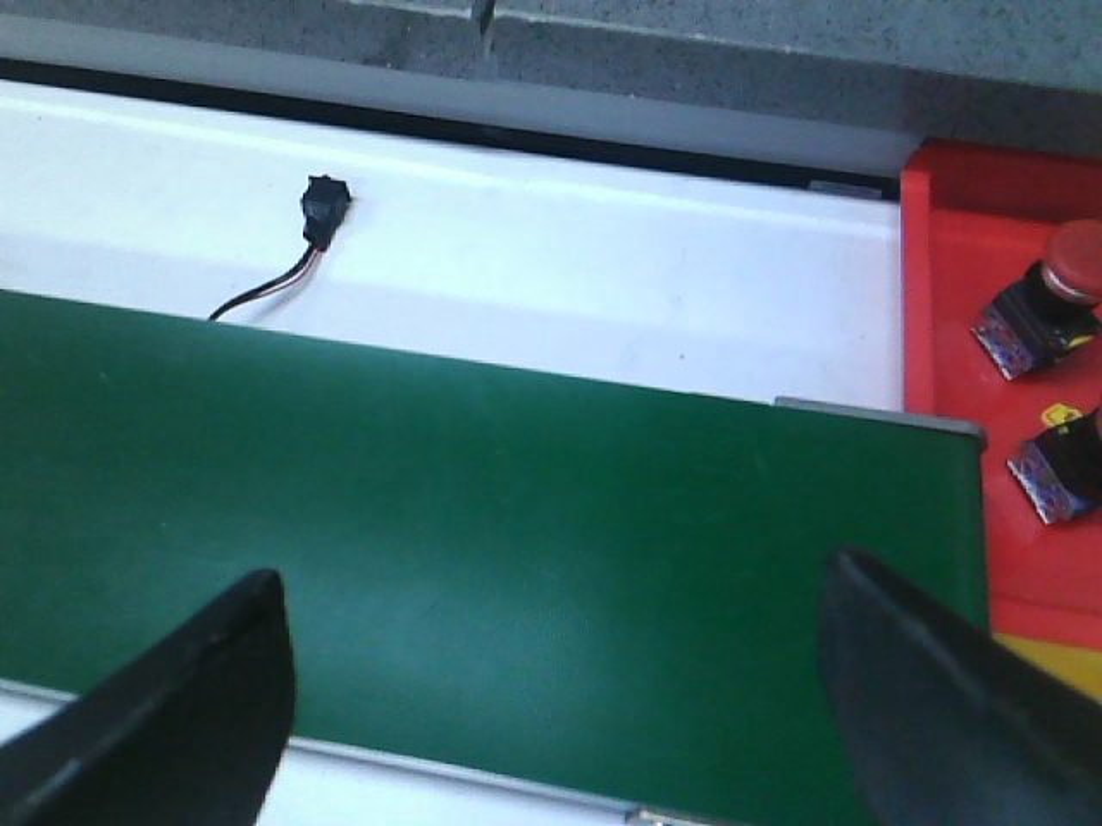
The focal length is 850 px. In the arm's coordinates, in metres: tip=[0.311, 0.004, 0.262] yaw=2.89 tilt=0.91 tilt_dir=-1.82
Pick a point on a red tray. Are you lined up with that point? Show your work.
Red tray: at (982, 205)
Spot straight below the gripper: (567, 789)
Error right in the image ~ 0.222 m
Error up in the image ~ 0.279 m
Image right, in the arm's axes = (cos(yaw), sin(yaw)) = (cos(2.89), sin(2.89)) = (-0.969, 0.249)
Image up, in the arm's axes = (-sin(yaw), cos(yaw)) = (-0.249, -0.969)
Move = error right * image right + error up * image up = 0.222 * (-0.969, 0.249) + 0.279 * (-0.249, -0.969) = (-0.285, -0.215) m
New position = tip + move = (0.311, 0.004) + (-0.285, -0.215) = (0.026, -0.211) m
Length of the move = sqrt((-0.285)**2 + (-0.215)**2) = 0.357 m
Lined up (within 0.02 m)? 0.357 >= 0.02, so no
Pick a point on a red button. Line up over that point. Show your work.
Red button: at (1073, 253)
Spot straight below the gripper: (567, 789)
Error right in the image ~ 0.210 m
Error up in the image ~ 0.194 m
Image right, in the arm's axes = (cos(yaw), sin(yaw)) = (cos(2.89), sin(2.89)) = (-0.969, 0.249)
Image up, in the arm's axes = (-sin(yaw), cos(yaw)) = (-0.249, -0.969)
Move = error right * image right + error up * image up = 0.210 * (-0.969, 0.249) + 0.194 * (-0.249, -0.969) = (-0.252, -0.136) m
New position = tip + move = (0.311, 0.004) + (-0.252, -0.136) = (0.059, -0.132) m
Length of the move = sqrt((-0.252)**2 + (-0.136)**2) = 0.286 m
Already lined up (within 0.02 m)? 0.286 >= 0.02, so no
